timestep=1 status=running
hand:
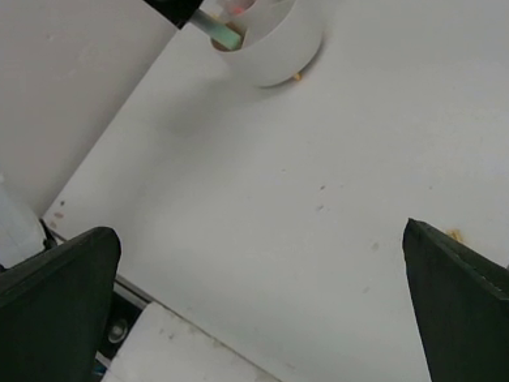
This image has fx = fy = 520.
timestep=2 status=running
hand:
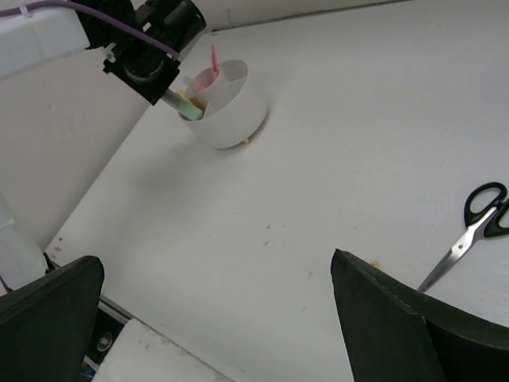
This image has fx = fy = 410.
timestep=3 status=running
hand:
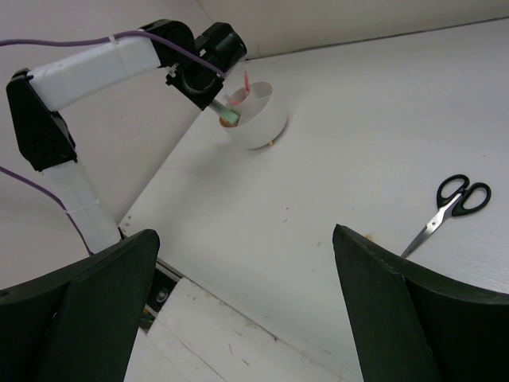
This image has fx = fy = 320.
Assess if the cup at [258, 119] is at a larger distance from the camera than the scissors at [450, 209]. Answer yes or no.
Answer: Yes
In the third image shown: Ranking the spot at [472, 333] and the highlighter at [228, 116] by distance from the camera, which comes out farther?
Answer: highlighter at [228, 116]
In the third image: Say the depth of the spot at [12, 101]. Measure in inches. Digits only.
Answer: 16.9
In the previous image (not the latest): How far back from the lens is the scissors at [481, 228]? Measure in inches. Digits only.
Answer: 17.7
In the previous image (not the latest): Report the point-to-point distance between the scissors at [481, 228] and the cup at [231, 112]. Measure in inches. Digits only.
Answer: 15.9
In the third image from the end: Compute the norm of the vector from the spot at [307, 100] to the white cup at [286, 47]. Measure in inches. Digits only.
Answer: 2.9
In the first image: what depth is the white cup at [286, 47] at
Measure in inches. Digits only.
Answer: 26.7
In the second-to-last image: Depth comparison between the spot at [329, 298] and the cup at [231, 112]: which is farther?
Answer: cup at [231, 112]
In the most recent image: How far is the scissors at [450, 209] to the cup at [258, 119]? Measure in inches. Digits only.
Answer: 15.8
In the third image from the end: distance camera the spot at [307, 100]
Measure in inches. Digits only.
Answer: 27.3
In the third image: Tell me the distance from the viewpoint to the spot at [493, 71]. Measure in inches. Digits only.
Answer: 21.0
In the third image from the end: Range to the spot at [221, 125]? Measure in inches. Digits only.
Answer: 30.5
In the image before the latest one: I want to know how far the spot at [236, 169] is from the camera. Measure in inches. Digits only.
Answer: 28.3
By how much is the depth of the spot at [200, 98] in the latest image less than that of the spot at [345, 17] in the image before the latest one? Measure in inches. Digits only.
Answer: 9.5
